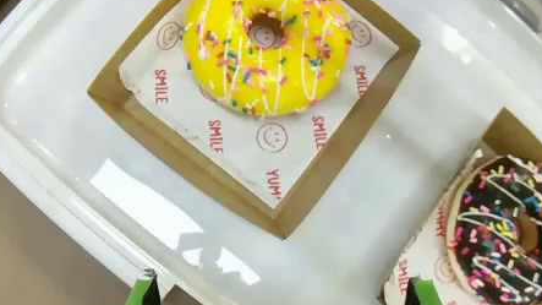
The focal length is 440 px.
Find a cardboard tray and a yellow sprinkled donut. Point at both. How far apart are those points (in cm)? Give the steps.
Cardboard tray: pixel (282, 218), depth ≈ 23.4 cm
Yellow sprinkled donut: pixel (274, 75), depth ≈ 22.6 cm
Difference in the image plane ≈ 7.5 cm
Depth difference = 23.4 - 22.6 = 0.8 cm
Total distance = √(difference in the image plane² + depth difference²) = √(7.5² + 0.8²) = 7.5 cm
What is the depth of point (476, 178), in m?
0.237
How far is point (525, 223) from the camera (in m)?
0.227
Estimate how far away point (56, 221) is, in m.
0.213
